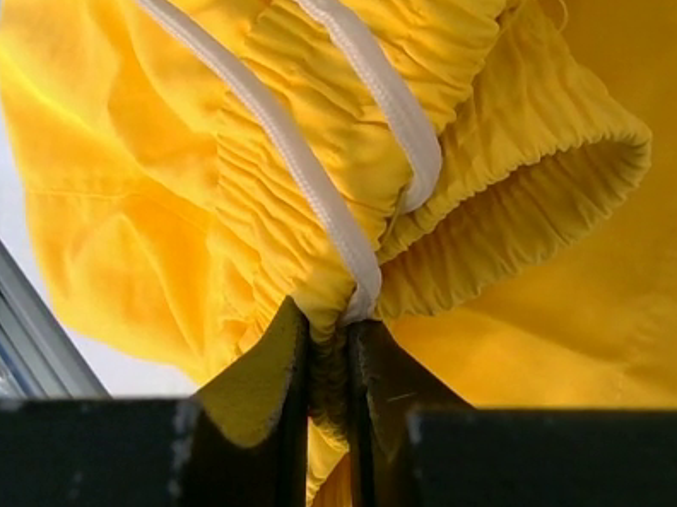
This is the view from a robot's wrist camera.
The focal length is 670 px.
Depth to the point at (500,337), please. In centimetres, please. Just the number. 20
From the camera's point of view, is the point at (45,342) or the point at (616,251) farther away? point at (45,342)
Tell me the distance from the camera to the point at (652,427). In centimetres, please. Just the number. 4
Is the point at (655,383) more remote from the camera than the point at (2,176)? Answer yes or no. No
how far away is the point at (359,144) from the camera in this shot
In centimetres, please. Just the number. 13
